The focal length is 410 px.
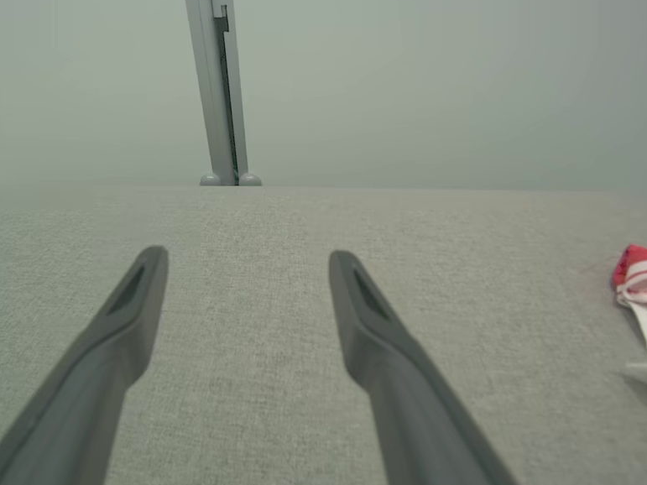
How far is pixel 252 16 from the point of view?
1.831 feet

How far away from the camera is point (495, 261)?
30.0cm

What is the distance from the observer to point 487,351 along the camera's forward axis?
9.13 inches

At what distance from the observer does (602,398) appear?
0.213 meters

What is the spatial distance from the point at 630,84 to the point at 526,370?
545 mm

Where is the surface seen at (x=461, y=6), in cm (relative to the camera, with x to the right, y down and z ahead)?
(17.3, -30.1, 54.7)

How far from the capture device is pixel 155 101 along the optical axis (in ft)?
2.048

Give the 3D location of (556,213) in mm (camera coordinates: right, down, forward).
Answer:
(188, -24, 366)

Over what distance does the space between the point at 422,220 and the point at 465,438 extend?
292 millimetres

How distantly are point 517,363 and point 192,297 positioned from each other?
18.5 cm

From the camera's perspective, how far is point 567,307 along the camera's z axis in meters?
0.264

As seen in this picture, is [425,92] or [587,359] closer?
[587,359]

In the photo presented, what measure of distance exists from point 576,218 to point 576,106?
1.094 feet

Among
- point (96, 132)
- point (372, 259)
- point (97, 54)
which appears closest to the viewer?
point (372, 259)

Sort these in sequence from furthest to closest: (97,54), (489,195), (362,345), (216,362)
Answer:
(97,54) > (489,195) > (216,362) > (362,345)

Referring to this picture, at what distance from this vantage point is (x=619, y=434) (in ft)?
0.650

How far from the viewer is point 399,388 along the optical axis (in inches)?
2.92

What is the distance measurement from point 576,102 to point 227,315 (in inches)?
23.19

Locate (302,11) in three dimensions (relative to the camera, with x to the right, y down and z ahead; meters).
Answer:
(-0.028, -0.315, 0.554)

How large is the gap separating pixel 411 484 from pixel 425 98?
61.6 cm

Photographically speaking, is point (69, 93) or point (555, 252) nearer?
point (555, 252)

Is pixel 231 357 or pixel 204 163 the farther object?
pixel 204 163

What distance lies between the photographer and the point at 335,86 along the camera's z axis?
2.002ft
